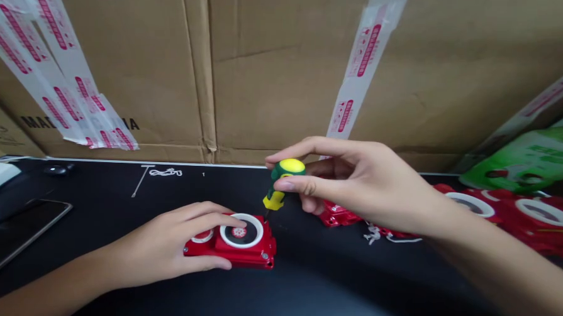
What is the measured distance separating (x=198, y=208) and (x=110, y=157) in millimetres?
330

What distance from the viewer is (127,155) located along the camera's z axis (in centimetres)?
38.4

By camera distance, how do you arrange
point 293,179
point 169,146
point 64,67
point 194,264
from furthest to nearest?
1. point 169,146
2. point 64,67
3. point 194,264
4. point 293,179

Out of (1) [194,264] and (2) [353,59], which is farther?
(2) [353,59]

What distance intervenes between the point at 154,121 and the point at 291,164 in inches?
12.13

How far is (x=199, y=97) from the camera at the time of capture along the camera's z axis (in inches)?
12.38

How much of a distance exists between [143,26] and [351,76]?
0.32m

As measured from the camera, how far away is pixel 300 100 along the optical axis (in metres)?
0.36

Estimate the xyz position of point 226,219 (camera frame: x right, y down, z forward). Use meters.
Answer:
(-0.065, 0.096, 0.228)

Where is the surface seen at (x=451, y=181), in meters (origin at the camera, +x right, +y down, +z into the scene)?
(0.384, 0.071, 0.567)

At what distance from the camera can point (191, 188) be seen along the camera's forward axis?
367 millimetres

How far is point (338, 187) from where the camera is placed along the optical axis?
0.561ft

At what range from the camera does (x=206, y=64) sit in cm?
27.9

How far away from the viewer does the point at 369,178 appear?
0.17m

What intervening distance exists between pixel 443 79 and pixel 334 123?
0.566 feet

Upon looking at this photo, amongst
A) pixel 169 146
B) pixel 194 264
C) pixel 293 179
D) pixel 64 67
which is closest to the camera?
pixel 293 179

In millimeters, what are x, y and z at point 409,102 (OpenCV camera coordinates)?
(215, -129, 398)

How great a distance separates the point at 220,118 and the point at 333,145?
257mm

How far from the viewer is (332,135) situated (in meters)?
0.43

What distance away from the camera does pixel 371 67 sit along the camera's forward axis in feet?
1.09

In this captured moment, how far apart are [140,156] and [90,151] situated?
4.31 inches

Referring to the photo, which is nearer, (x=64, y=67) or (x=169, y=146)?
(x=64, y=67)

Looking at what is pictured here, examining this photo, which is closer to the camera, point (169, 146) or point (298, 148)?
point (298, 148)
